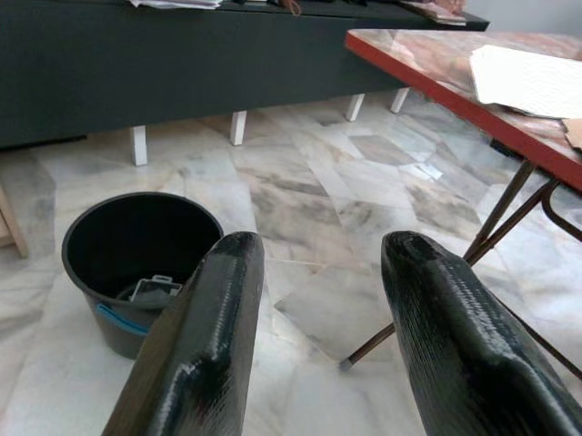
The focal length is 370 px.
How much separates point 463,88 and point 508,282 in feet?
3.38

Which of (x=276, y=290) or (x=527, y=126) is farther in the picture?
(x=276, y=290)

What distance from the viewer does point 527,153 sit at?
13.55 inches

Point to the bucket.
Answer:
(136, 245)

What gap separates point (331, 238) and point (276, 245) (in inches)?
7.43

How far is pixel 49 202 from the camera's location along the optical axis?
1029 mm

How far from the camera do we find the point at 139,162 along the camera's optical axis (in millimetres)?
1205

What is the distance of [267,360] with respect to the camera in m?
0.86

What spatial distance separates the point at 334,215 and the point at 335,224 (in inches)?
1.77

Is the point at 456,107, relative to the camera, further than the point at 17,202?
No

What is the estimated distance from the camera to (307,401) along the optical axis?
2.687 feet

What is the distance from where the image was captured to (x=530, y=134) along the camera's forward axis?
13.35 inches

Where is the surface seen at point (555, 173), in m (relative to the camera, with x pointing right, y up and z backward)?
(0.238, 0.038, -0.334)

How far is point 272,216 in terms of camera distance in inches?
47.23

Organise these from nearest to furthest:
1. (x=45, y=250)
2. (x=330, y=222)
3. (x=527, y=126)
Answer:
1. (x=527, y=126)
2. (x=45, y=250)
3. (x=330, y=222)

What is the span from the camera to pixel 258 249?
0.320 ft

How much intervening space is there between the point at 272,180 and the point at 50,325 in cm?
79.0

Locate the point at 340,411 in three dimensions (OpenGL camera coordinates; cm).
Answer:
(10.4, -43.7, -81.9)
